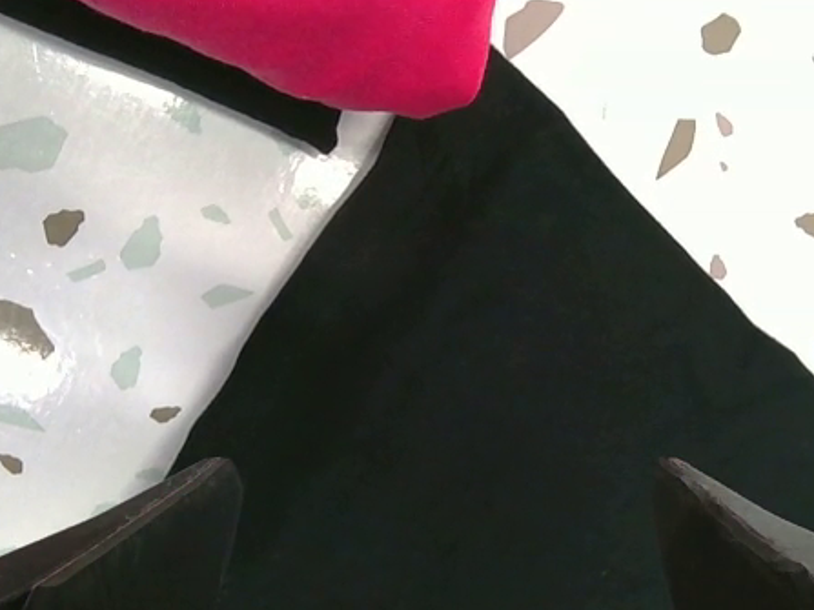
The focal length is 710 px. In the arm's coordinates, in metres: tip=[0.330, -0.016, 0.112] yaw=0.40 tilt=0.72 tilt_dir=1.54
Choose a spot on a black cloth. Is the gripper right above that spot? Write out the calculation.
Black cloth: pixel (452, 406)
Going straight down, the gripper lands at: (350, 372)
Offset right in the picture ≈ 0.038 m
Offset up in the picture ≈ -0.016 m
Picture right, in the arm's axes = (cos(yaw), sin(yaw)) = (cos(0.40), sin(0.40)) = (0.921, 0.389)
Picture up, in the arm's axes = (-sin(yaw), cos(yaw)) = (-0.389, 0.921)
Move = offset right × picture right + offset up × picture up = 0.038 × (0.921, 0.389) + (-0.016) × (-0.389, 0.921) = (0.041, 0.000) m
Goal = tip + move = (0.330, -0.016) + (0.041, 0.000) = (0.371, -0.016) m
Length of the move = √(0.041² + 0.000²) = 0.041 m
Lined up (within 0.02 m)? 0.041 ≥ 0.02, so no
